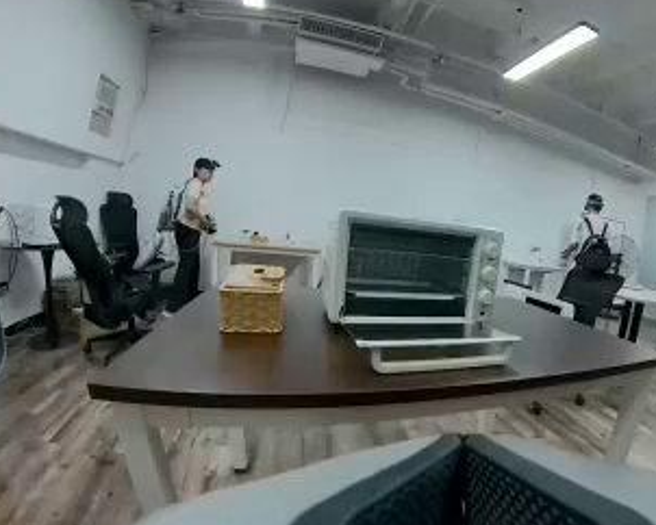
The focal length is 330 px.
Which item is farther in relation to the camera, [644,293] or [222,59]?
[222,59]

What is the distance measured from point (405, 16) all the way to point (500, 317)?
140.82 inches

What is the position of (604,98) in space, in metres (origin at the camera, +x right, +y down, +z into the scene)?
(4.018, -2.739, 3.574)

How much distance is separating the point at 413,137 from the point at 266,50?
7.048 feet

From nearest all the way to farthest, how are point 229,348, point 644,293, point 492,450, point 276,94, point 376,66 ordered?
1. point 492,450
2. point 229,348
3. point 644,293
4. point 376,66
5. point 276,94

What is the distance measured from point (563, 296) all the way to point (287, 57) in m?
4.087

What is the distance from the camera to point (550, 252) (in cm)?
437.6

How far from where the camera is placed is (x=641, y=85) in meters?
2.873

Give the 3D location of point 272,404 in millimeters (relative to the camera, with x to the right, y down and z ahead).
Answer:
(-87, 198, 468)

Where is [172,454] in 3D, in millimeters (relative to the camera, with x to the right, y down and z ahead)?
(-727, 799, 1365)

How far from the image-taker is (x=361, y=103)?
402.3 centimetres

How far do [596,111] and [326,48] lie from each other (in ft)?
12.093

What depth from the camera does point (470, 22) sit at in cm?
319.4

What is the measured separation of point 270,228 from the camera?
412.3 cm

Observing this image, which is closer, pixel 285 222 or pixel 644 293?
pixel 644 293

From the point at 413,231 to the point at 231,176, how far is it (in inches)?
144.98

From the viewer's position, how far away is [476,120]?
409.5 centimetres

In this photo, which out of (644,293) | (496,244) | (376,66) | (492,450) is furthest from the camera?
(376,66)

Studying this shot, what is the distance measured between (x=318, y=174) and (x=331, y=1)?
78.32 inches

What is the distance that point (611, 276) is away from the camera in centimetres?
166.7

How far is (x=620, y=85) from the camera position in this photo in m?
3.132

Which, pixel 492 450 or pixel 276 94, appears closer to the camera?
pixel 492 450

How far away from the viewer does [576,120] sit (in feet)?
12.586
